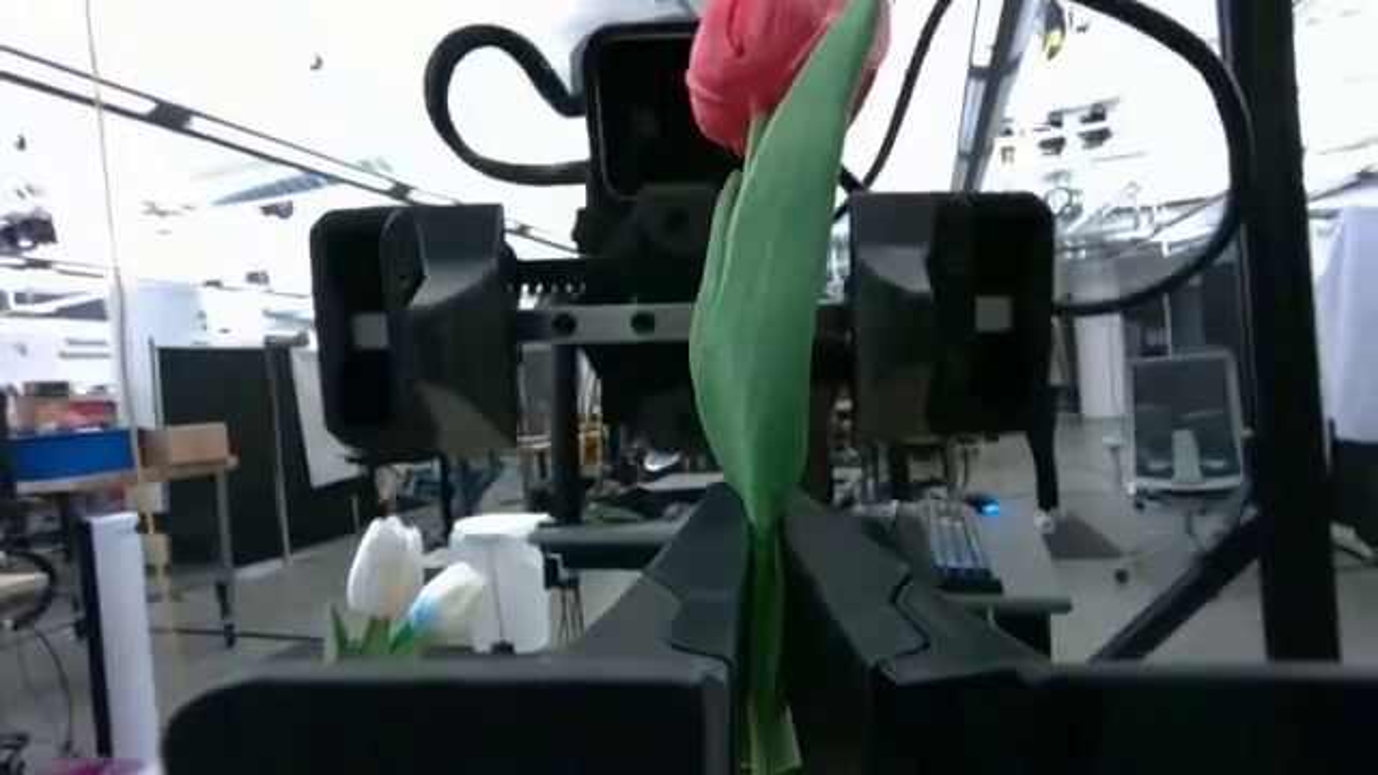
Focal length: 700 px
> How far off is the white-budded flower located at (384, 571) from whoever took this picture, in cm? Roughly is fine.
34 cm
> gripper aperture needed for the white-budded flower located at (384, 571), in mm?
34 mm
